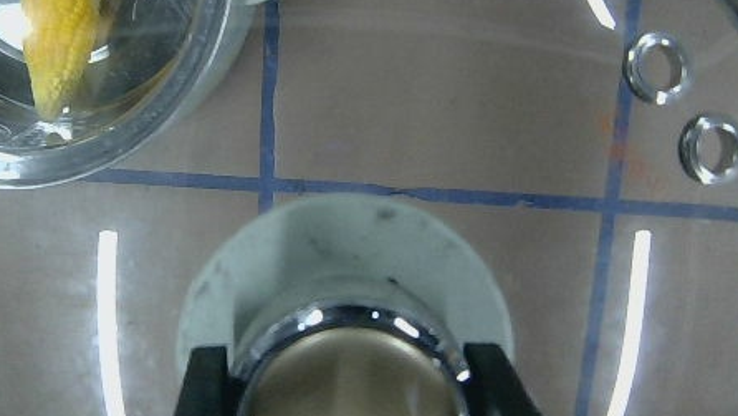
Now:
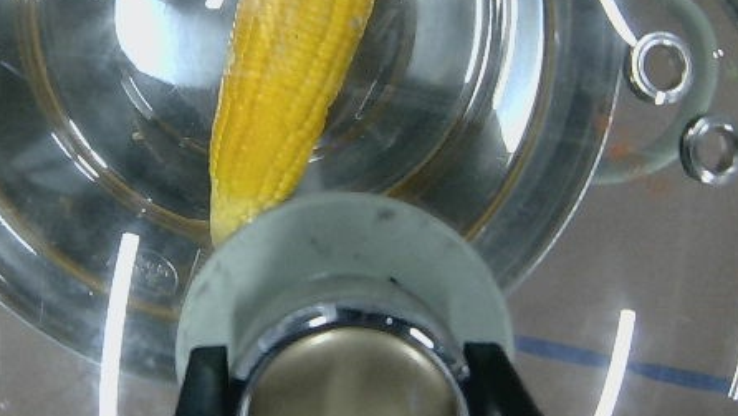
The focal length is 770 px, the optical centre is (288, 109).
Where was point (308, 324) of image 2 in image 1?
moved
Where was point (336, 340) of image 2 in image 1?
moved
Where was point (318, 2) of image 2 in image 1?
out of view
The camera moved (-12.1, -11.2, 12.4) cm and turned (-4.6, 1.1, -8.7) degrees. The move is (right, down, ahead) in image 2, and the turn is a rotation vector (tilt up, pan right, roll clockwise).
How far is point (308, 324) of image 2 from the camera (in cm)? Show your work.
In image 1: it moved, so can't triangulate
Depth ≈ 13.5 cm
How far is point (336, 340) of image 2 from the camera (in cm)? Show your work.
In image 1: it moved, so can't triangulate
Depth ≈ 13.2 cm
